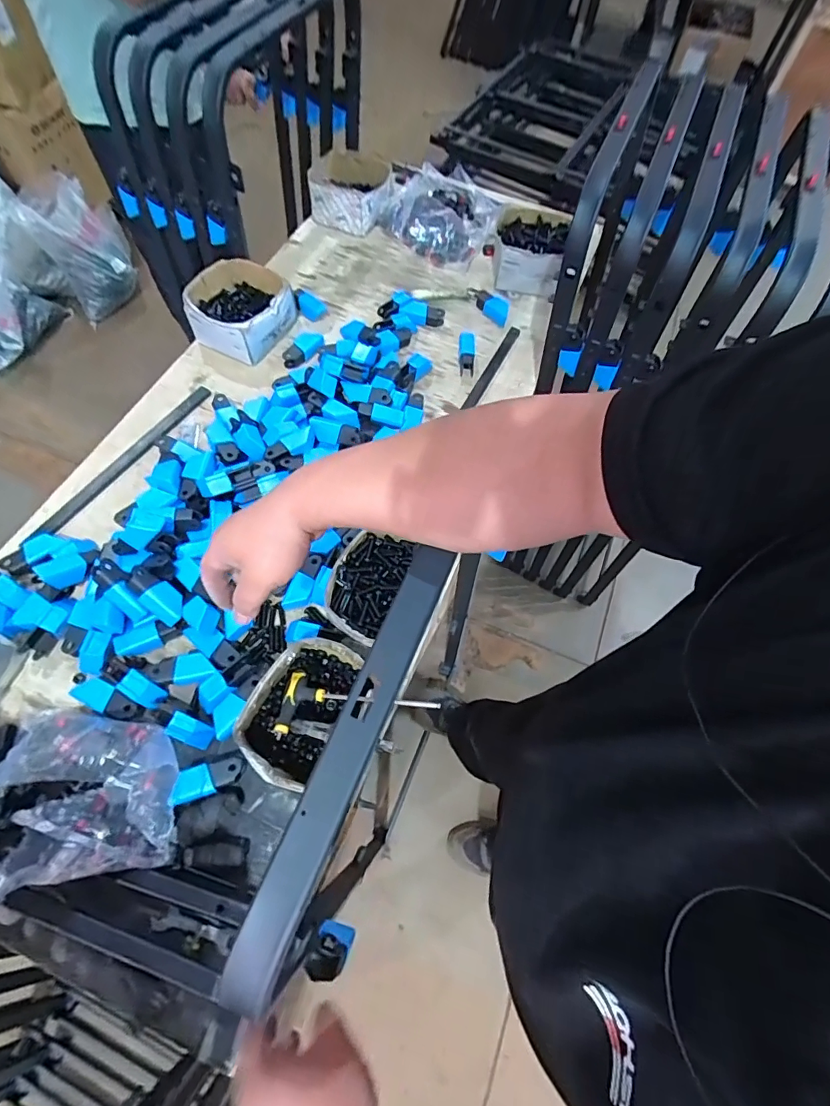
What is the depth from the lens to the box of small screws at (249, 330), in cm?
86.4
